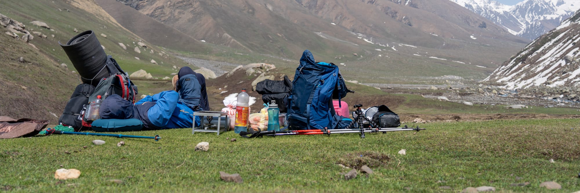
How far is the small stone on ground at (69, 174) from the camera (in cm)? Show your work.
Edge pixels: (54, 173), (80, 174)
Real span ≈ 35.2 cm
Span in the image = √((80 - 54)² + (174 - 173)²) = 26 px
Focal length ≈ 400 px
Distance from the camera = focal length · real span / span in the image = 400 · 35.2 / 26 = 541.5 cm
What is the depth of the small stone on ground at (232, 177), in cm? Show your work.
Edge pixels: (219, 175), (242, 179)
Real span ≈ 31.1 cm
Span in the image = √((242 - 219)² + (179 - 175)²) = 23 px
Distance from the camera = focal length · real span / span in the image = 400 · 31.1 / 23 = 540.9 cm
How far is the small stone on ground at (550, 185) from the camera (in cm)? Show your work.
Edge pixels: (539, 185), (561, 185)
Real span ≈ 27.5 cm
Span in the image = 561 - 539 = 22 px
Distance from the camera = focal length · real span / span in the image = 400 · 27.5 / 22 = 500.0 cm
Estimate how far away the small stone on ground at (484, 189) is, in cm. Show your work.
Edge pixels: (476, 189), (495, 188)
Real span ≈ 23.5 cm
Span in the image = √((495 - 476)² + (189 - 188)²) = 19 px
Distance from the camera = focal length · real span / span in the image = 400 · 23.5 / 19 = 494.7 cm
